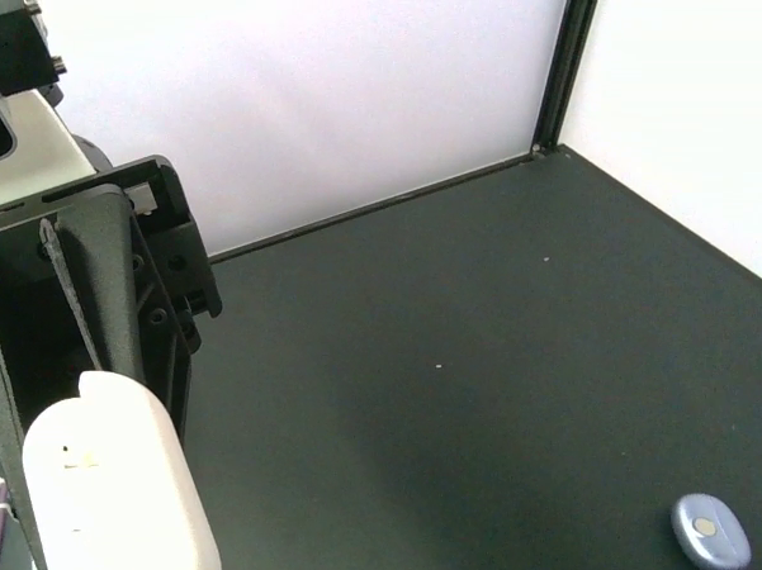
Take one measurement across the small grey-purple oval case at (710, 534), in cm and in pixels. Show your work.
Actual size ≈ 5.0 cm
Opposite edges: (682, 548), (738, 521)
Size in the image = √((738 - 682)² + (548 - 521)²) = 62 px
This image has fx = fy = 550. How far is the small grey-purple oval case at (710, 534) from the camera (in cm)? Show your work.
Depth = focal length × actual size / size in the image = 550 × 5.0 / 62 = 44.4 cm
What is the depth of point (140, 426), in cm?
11.8
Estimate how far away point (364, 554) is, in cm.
47.0
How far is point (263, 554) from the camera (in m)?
0.48
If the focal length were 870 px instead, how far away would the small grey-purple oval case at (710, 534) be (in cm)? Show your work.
Depth = focal length × actual size / size in the image = 870 × 5.0 / 62 = 70.2 cm
